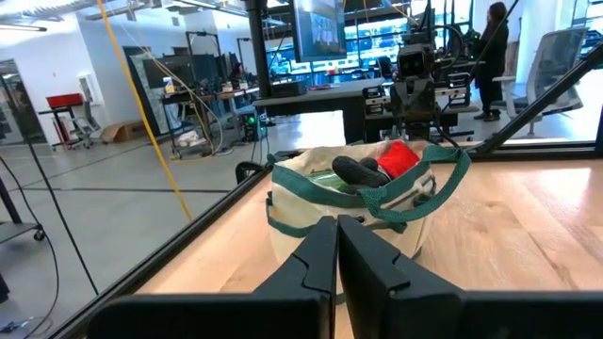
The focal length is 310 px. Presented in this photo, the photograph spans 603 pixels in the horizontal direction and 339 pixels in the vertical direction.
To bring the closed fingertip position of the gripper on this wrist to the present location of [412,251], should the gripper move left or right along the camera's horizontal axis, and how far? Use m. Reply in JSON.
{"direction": "right", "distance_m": 0.116}

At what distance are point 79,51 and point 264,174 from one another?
6.636 m

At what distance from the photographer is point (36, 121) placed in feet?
18.413

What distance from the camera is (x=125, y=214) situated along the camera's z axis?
2901mm

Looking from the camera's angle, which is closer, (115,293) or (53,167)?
(115,293)

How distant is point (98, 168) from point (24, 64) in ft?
8.532

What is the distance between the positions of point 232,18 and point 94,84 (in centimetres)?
289.6

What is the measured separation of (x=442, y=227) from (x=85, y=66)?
276.19 inches

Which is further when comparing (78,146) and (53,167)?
(78,146)

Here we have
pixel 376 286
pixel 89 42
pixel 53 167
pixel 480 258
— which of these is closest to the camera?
pixel 376 286

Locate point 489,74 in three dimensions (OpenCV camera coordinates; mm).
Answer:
(1959, -1034, 3198)

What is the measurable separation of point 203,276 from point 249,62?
569.1cm

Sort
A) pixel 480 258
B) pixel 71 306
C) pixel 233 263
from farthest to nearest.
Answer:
pixel 71 306, pixel 233 263, pixel 480 258

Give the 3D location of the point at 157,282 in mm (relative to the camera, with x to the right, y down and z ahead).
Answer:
(-197, 149, 409)

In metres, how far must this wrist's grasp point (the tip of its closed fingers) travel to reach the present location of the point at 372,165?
0.209

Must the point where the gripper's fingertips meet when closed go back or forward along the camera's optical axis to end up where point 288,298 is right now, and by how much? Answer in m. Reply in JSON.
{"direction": "back", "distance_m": 0.074}

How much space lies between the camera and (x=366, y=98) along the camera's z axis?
1064mm

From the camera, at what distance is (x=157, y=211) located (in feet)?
9.466

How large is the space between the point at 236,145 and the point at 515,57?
4.000 metres

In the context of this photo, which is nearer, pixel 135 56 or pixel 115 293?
pixel 115 293

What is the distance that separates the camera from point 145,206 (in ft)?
9.929

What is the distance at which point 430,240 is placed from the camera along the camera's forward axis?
42.4cm

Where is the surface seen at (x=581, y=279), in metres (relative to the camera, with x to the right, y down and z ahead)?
(0.294, 0.113, 0.321)

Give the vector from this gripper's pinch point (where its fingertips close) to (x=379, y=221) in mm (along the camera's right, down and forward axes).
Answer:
(57, 25, 164)

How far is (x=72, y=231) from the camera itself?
8.791 ft

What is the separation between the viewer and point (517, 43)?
139.00 inches

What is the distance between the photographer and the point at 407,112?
49.1cm
